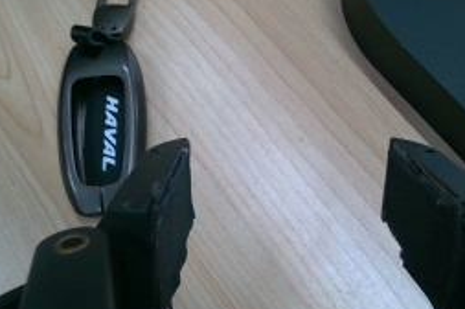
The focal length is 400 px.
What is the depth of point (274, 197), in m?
0.195
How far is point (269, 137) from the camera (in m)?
0.206
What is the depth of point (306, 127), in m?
0.209
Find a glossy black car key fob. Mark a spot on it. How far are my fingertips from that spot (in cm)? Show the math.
Where the fingertips would meet: at (286, 168), depth: about 11.2 cm
Glossy black car key fob: at (102, 122), depth: about 19.3 cm
Ahead = object depth - fingertip depth = 19.3 - 11.2 = 8.1 cm
Right of the fingertips: about -8.3 cm
Down from the fingertips: about -1.7 cm
Distance = sqrt(ahead^2 + right^2 + down^2) = sqrt(8.1^2 + (-8.3)^2 + (-1.7)^2) = 11.7 cm
